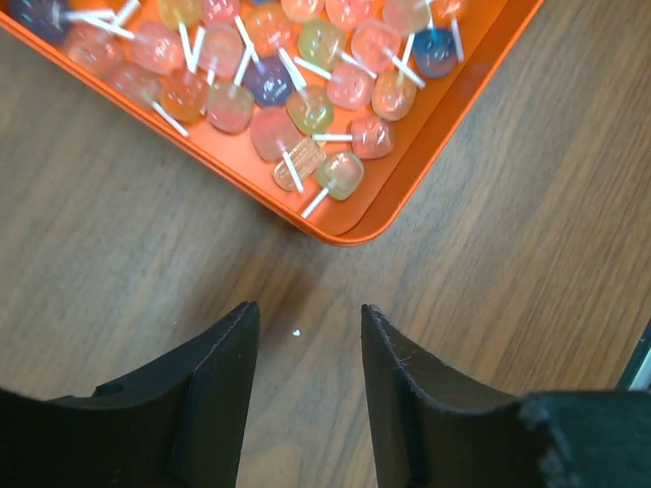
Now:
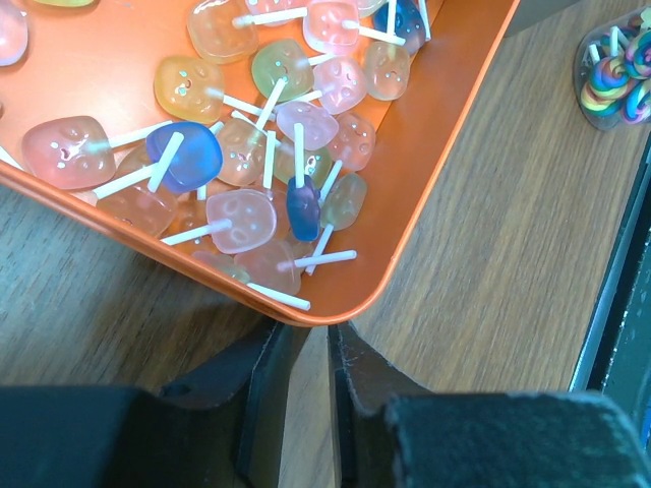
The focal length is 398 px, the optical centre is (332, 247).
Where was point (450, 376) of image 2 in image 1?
[504, 289]
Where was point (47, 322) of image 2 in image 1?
[196, 218]
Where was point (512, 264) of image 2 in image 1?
[576, 192]
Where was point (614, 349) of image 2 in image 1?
out of view
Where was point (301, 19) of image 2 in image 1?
out of view
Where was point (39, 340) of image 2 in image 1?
[192, 228]
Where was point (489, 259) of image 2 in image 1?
[549, 186]
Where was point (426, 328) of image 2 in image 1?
[480, 245]
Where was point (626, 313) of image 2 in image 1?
out of view
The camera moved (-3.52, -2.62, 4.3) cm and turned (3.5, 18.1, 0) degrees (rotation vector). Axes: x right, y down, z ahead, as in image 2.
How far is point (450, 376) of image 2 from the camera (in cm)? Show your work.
In image 1: (504, 289)
Lens distortion: small
Without the rotation = (504, 289) rotated by (-3.5, -18.1, 0) degrees = (369, 310)
Parallax in x = 369 - 450 = -81 px
Pixels from centre = 369 - 332 = 37 px
Depth = (focal length * move right - pixels from centre * move ahead) / parallax = (398 * (-3.52) - 37 * 4.3) / (-81) = (-1400.96 - 159.1) / (-81) = -1560.06 / (-81) = 19.3 cm
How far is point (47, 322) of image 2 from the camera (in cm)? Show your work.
In image 1: (196, 218)
Lens distortion: small
Without the rotation = (196, 218) rotated by (-3.5, -18.1, 0) degrees = (33, 240)
Parallax in y = 240 - 322 = -82 px
Pixels from centre = 240 - 247 = -7 px
Depth = (focal length * move down - pixels from centre * move ahead) / parallax = (398 * (-2.62) - (-7) * 4.3) / (-82) = (-1042.76 - (-30.1)) / (-82) = -1012.66 / (-82) = 12.3 cm
